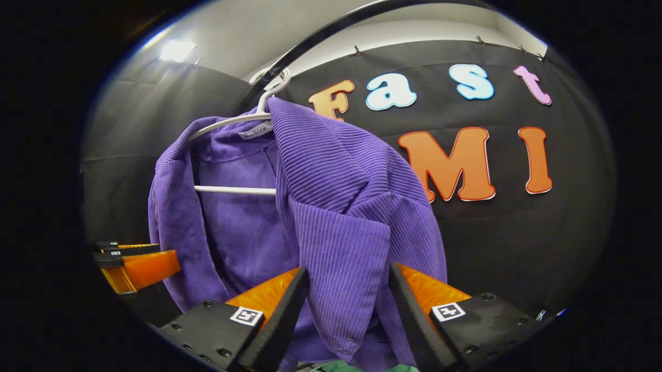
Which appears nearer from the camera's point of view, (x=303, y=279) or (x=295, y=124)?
(x=303, y=279)

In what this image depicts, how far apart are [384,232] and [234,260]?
0.207 metres

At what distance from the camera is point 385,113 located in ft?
2.357

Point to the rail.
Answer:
(343, 25)

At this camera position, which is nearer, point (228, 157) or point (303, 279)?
point (303, 279)

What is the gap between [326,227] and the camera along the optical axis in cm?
13.8

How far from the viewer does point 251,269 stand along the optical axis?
20.0cm

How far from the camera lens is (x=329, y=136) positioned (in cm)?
17.0

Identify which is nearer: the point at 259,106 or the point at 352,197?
the point at 352,197

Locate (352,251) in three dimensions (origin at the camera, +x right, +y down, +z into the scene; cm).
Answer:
(1.6, 5.7, 13.1)

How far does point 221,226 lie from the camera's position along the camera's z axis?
208 millimetres

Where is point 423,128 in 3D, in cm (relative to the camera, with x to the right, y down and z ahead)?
(36.2, -26.3, 62.4)

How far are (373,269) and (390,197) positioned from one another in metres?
0.069

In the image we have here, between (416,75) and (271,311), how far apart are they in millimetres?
953

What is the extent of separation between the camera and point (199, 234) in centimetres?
17.8

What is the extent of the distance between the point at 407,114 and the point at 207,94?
1.091 metres

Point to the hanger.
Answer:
(234, 117)

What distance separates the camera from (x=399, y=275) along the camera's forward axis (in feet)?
0.375

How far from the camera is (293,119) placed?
16.7 centimetres

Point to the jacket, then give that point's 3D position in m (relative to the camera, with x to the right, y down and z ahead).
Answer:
[331,208], at (0.000, 0.020, 0.144)
